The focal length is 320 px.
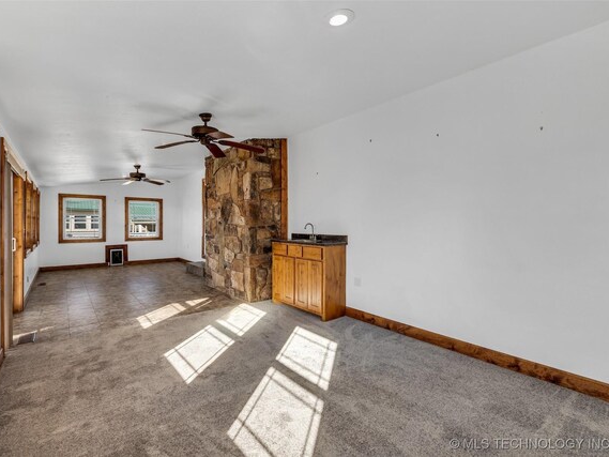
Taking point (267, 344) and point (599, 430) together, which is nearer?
point (599, 430)

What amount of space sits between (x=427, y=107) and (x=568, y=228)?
1818mm

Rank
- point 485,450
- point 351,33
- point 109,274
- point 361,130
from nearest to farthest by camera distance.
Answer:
point 485,450 → point 351,33 → point 361,130 → point 109,274

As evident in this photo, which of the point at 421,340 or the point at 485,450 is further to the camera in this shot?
the point at 421,340

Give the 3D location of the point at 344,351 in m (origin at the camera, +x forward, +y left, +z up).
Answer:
(3.29, -0.41, -1.26)

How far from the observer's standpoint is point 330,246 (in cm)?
434

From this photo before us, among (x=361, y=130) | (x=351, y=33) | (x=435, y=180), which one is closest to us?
(x=351, y=33)

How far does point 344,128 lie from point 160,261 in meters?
7.99

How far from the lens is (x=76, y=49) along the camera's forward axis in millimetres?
2443

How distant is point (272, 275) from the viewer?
535 cm

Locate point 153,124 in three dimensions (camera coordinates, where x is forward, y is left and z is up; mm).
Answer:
(4299, 2023, 1391)

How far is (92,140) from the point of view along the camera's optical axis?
488 centimetres

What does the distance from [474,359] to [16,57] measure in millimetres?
4739

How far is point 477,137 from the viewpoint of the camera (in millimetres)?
3163

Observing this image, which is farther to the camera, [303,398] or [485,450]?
[303,398]

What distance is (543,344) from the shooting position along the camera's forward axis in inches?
108

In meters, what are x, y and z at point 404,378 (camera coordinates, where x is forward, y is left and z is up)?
(2.75, -0.85, -1.28)

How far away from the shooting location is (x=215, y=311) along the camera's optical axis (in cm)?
478

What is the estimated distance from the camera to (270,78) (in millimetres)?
3084

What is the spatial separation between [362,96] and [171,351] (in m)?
3.48

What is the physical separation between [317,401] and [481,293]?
1.90m

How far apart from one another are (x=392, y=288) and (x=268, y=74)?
2.75 meters

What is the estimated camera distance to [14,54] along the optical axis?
2.46 metres
